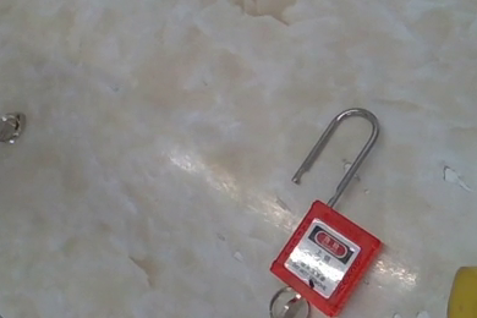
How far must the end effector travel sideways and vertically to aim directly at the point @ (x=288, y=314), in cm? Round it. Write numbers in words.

Right: four centimetres; down: fourteen centimetres

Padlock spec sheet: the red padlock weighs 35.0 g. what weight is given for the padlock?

The padlock's weight is given as 35.0 g.

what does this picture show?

An open red padlock with a silver label lies on a shiny, marbled cream surface.

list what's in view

Red padlock, metal ring, small silver item, yellow edge pieces, marbled surface.

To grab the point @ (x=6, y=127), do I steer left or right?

Left

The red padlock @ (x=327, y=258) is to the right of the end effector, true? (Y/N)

Y

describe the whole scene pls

A red padlock with its shackle open lies at the lower right of a glossy cream marbled surface, with a metal ring at its base. A small silver metal item sits at the left edge, and bits of something yellow show at the top and right edges. The surface has some pale marks and a streak of reflected light.

